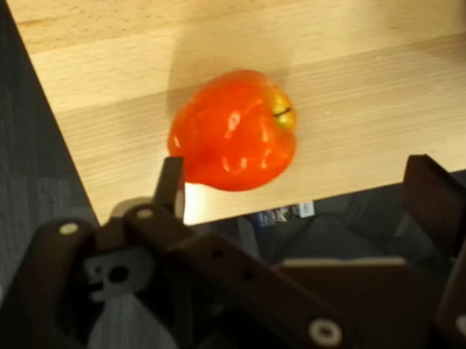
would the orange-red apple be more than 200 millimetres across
No
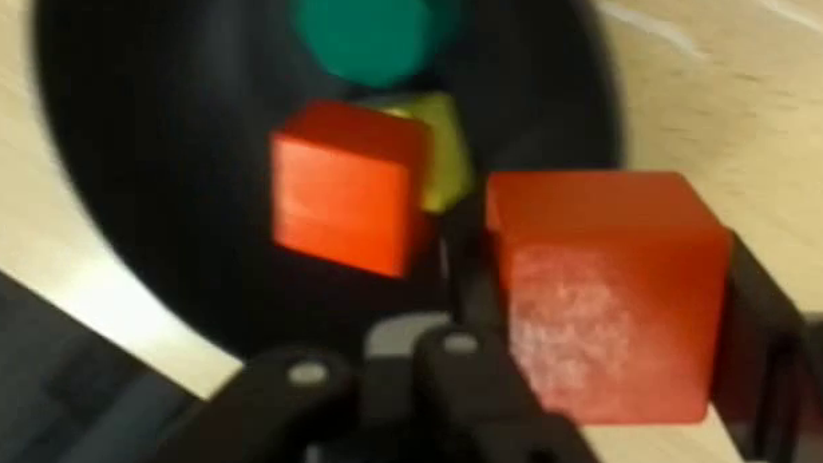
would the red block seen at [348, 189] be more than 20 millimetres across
Yes
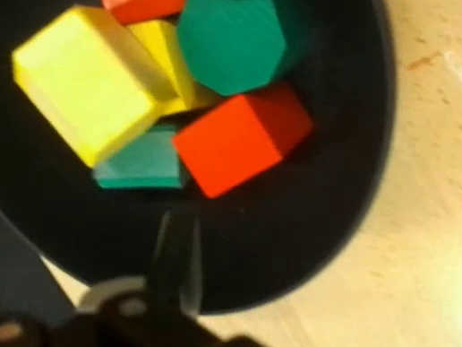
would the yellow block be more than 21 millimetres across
Yes
